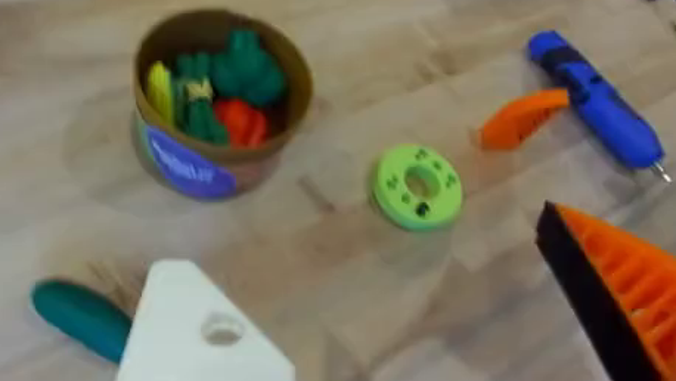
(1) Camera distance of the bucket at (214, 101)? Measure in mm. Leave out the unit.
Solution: 445
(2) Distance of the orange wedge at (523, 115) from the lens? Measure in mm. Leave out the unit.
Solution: 570
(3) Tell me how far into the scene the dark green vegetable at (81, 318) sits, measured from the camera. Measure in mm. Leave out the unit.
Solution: 350
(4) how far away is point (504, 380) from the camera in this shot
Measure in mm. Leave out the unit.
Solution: 481
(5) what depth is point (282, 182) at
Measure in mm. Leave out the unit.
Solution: 495
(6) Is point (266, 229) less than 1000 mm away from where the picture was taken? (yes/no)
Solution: Yes
